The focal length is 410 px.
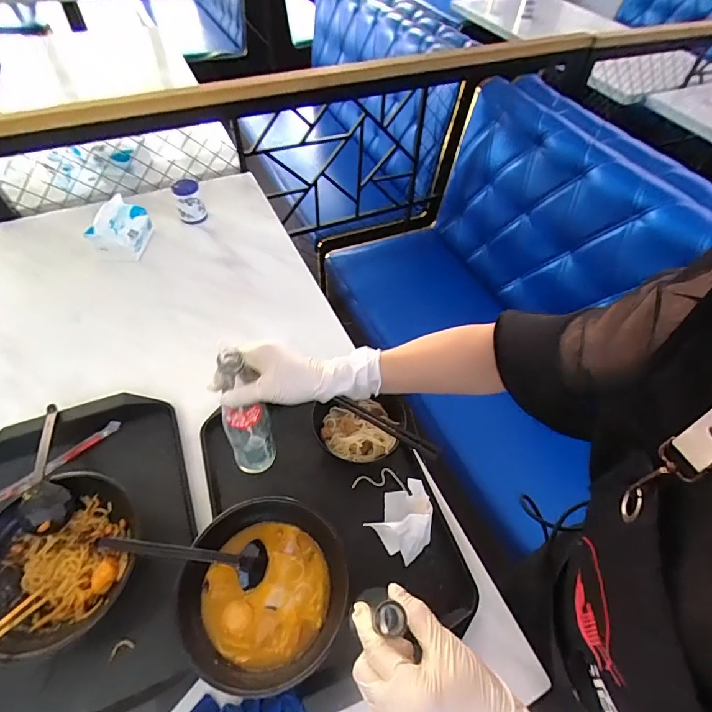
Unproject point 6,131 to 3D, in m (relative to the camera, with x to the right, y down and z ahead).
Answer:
(-0.707, -0.455, 0.837)

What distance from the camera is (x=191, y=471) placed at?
0.612 meters

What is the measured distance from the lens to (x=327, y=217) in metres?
1.308

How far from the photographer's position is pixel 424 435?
846 mm

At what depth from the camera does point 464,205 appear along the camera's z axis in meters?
1.326

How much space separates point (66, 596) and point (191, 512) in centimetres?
15.8

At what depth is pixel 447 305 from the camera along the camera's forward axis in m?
1.340

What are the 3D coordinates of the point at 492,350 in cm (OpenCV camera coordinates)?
(14.9, -0.6, 45.2)

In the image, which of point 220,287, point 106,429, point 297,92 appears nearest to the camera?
point 106,429

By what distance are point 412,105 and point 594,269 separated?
0.713 metres

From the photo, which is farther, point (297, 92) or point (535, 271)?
point (535, 271)

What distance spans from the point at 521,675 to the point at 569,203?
1.020 meters

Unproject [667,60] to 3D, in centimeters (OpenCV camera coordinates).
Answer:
(111.1, -105.4, 147.6)

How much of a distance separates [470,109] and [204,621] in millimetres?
1384

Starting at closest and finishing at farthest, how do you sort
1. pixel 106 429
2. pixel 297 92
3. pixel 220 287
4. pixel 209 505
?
pixel 209 505, pixel 106 429, pixel 220 287, pixel 297 92

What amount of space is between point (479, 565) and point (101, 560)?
480 mm

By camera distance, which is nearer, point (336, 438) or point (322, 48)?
point (336, 438)

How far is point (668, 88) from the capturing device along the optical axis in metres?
1.543

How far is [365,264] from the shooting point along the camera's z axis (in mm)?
1353

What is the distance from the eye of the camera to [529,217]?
115.4cm

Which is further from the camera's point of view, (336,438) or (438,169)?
(438,169)

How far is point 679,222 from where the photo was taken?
0.866 metres

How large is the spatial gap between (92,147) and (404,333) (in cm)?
94.7
